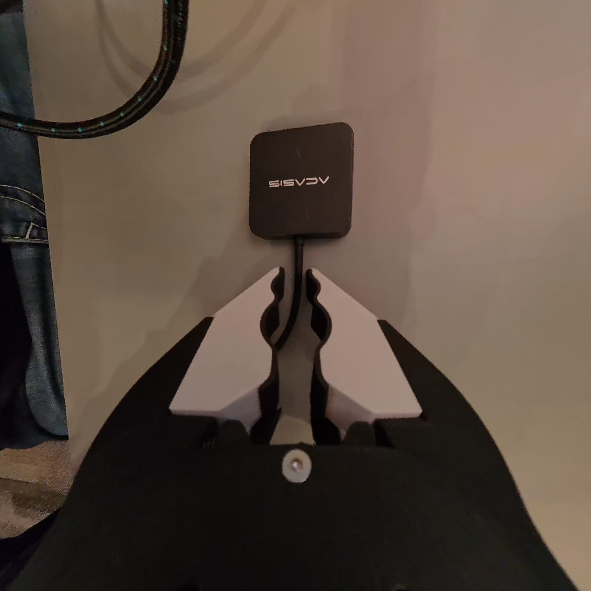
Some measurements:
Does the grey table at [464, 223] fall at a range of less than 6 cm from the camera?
No.
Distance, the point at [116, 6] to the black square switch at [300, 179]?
It comes to 19.8 cm.
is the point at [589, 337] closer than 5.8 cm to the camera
No.
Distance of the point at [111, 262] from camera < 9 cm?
No.
